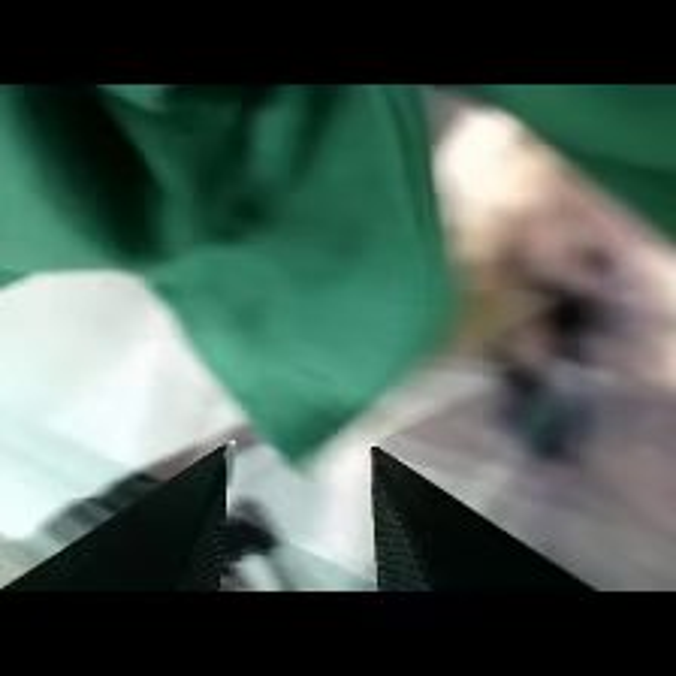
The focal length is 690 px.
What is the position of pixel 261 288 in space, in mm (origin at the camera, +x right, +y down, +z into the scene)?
(-10, -27, 215)

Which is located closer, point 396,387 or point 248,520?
point 396,387

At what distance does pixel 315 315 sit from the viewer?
0.204m

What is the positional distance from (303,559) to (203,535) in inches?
5.99

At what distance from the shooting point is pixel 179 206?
22.2cm

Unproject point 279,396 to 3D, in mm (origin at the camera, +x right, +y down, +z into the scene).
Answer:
(-5, 7, 236)

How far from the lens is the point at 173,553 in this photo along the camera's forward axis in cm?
11.6

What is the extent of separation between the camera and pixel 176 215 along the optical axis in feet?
0.737

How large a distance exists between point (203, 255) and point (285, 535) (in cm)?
12.1

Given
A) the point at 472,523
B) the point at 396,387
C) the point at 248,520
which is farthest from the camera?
the point at 248,520

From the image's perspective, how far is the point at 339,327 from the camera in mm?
200

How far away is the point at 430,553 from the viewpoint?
4.60 inches

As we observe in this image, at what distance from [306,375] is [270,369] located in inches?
0.68

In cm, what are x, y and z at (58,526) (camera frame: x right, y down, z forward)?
(-17.1, 11.0, 50.4)

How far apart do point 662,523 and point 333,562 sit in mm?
133

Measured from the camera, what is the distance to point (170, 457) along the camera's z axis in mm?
319

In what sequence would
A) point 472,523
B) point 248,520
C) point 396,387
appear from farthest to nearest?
point 248,520 → point 396,387 → point 472,523

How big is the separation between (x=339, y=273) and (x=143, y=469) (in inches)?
7.71

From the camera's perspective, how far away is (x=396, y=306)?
0.183 m

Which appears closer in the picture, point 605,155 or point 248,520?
point 605,155

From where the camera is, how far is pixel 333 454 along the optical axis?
0.230 metres

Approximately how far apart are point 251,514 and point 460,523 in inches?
6.96
